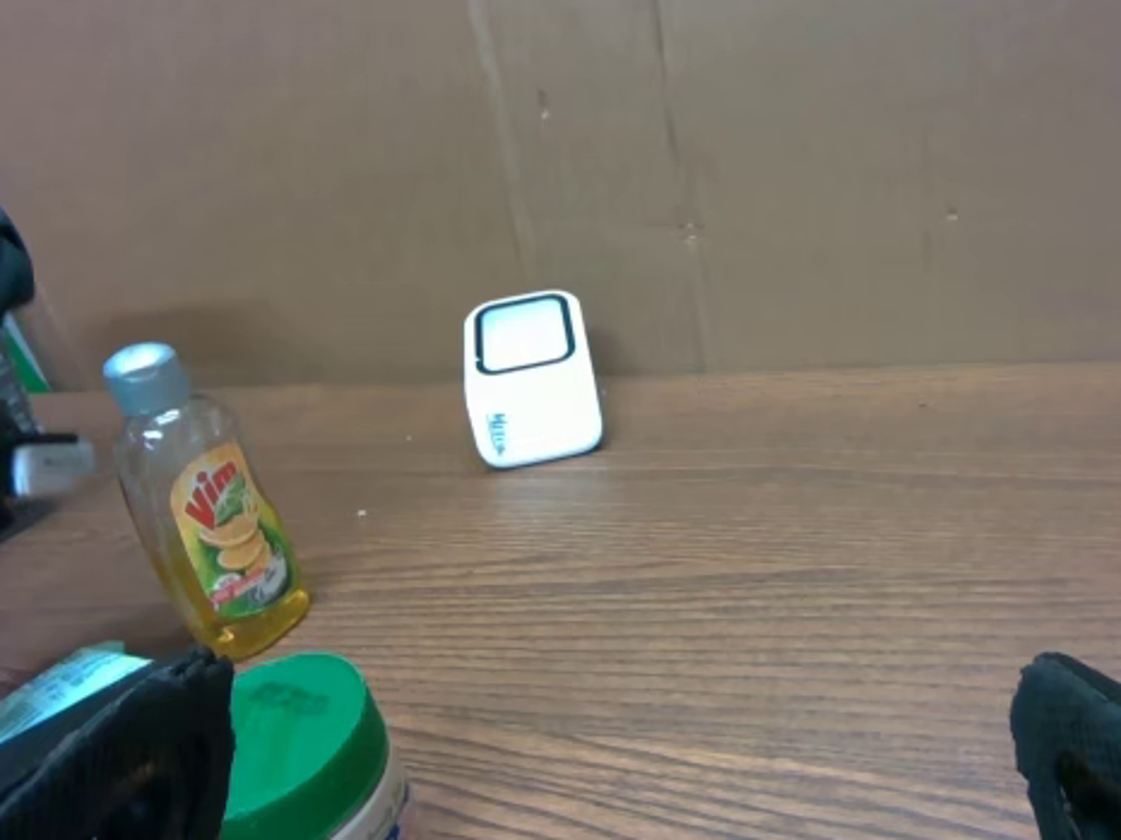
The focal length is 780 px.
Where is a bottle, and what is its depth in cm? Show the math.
Pixel: (203, 513)
Opposite edges: (130, 348), (262, 648)
Span in pixels = sqrt((262 - 130)^2 + (648 - 348)^2) = 328 px
Actual span ≈ 16.5 cm
Depth = focal length * actual span / span in pixels = 780 * 16.5 / 328 = 39.2 cm
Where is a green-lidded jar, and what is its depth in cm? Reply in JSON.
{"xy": [321, 790], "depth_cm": 22.6}
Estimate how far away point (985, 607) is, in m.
0.357
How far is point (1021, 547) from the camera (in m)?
0.392
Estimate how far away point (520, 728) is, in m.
0.336
